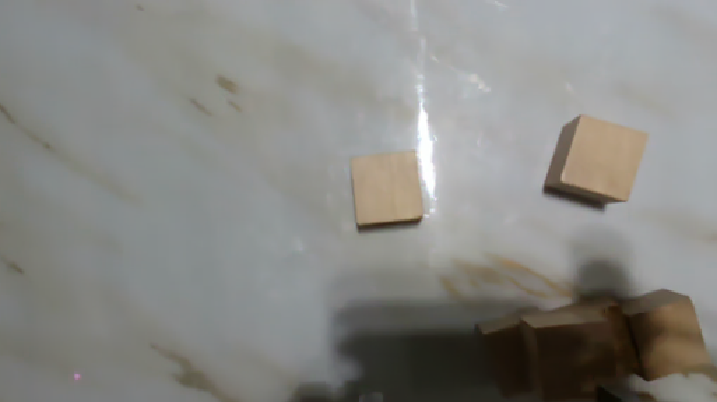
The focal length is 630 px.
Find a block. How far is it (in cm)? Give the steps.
Pixel: (598, 154)
Edges: (556, 149), (637, 172)
Apparent size = √((637 - 556)² + (172 - 149)²) = 84 px
Physical size ≈ 3.6 cm
Depth = focal length × physical size / apparent size = 630 × 3.6 / 84 = 27.0 cm
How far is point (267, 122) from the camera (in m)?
0.303
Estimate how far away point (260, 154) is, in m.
0.304
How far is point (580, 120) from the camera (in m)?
0.269
